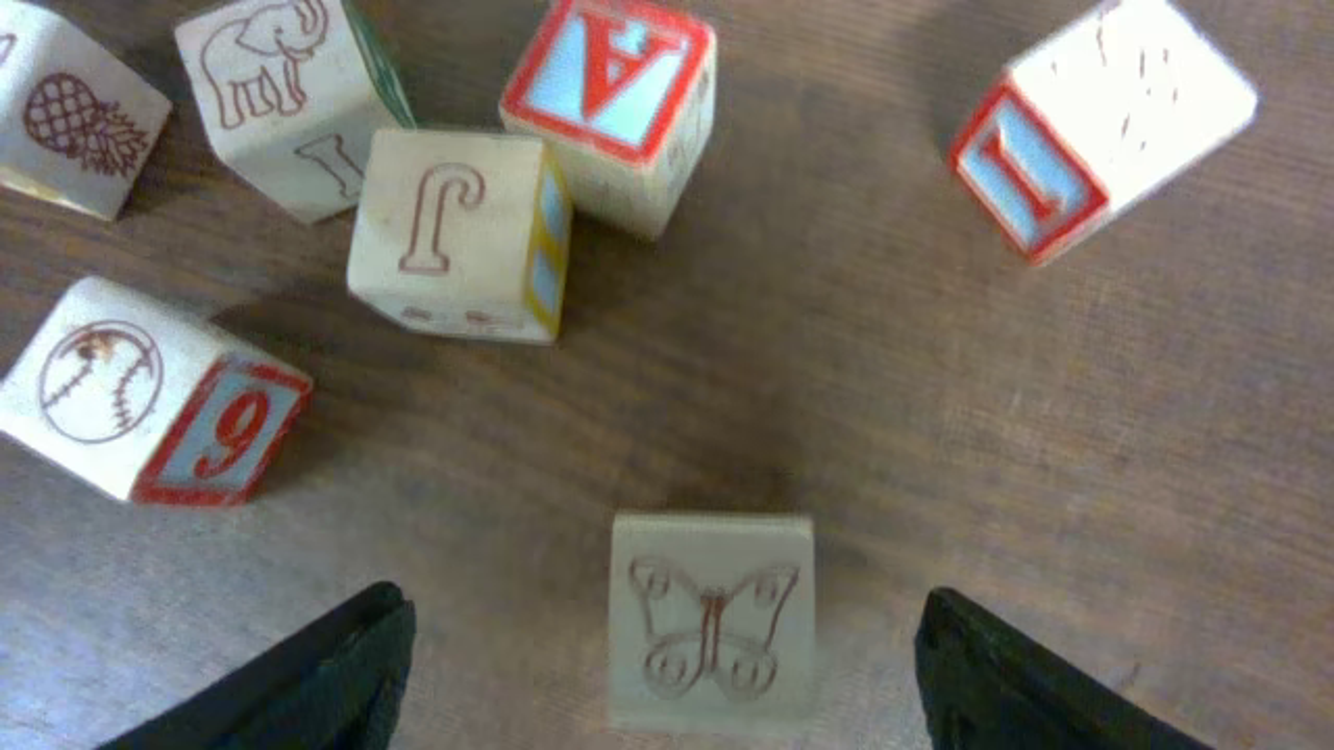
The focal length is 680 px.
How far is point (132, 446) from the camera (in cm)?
10.9
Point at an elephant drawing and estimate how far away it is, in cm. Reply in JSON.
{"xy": [257, 51], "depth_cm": 12.3}
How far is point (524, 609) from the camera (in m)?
0.131
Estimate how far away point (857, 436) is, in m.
0.135
